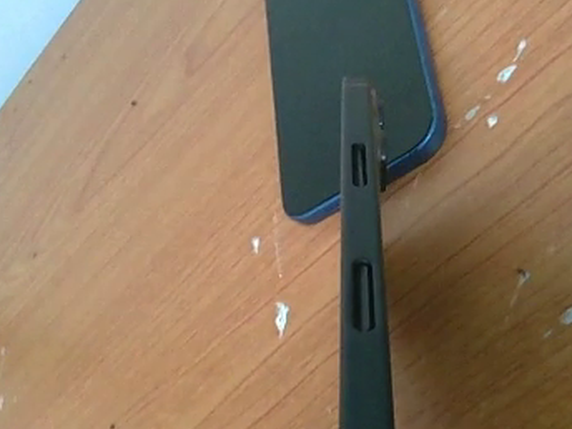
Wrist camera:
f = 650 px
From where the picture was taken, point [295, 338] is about 22.8 cm away.
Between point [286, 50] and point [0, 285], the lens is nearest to point [286, 50].
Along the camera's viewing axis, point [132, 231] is 34.0 cm out.
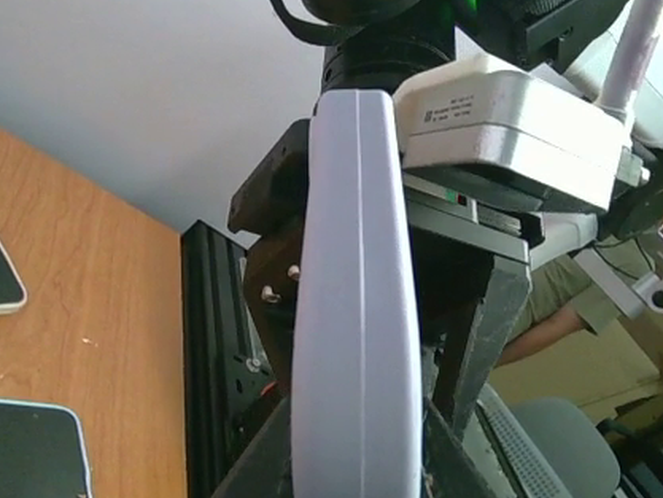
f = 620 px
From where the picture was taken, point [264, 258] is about 21.6 cm away.
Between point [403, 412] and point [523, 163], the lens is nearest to point [403, 412].
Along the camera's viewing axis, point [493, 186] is 16.3 cm out.
